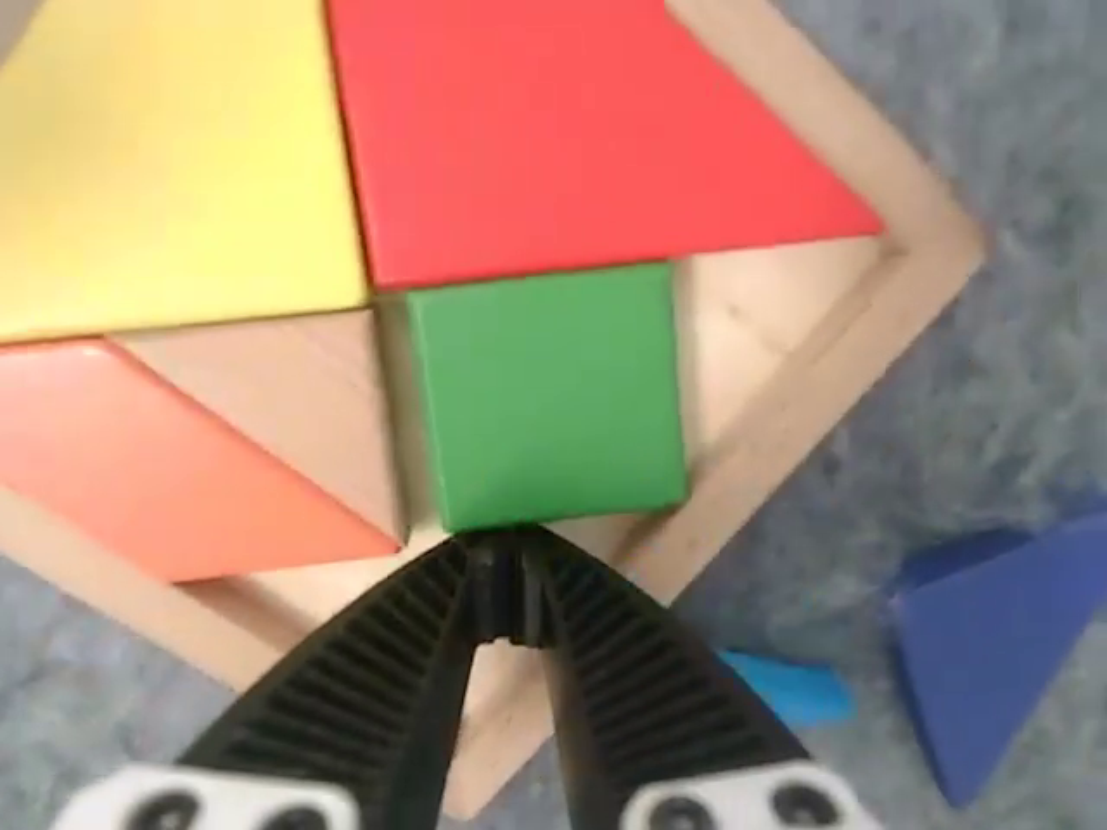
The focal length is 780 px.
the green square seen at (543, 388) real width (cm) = 3.6
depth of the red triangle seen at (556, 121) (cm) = 10.0
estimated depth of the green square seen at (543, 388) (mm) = 109
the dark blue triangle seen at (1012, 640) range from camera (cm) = 12.6
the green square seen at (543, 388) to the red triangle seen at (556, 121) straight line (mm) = 35
